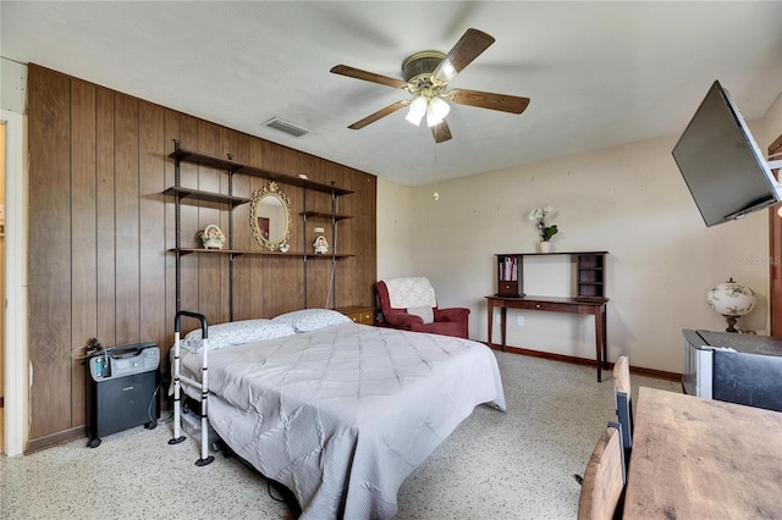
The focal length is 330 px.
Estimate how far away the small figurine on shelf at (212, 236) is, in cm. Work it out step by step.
Edges: (198, 236), (225, 236)
Physical size ≈ 22.8 cm
Apparent size = 225 - 198 = 27 px
Depth = focal length * physical size / apparent size = 330 * 22.8 / 27 = 278.7 cm
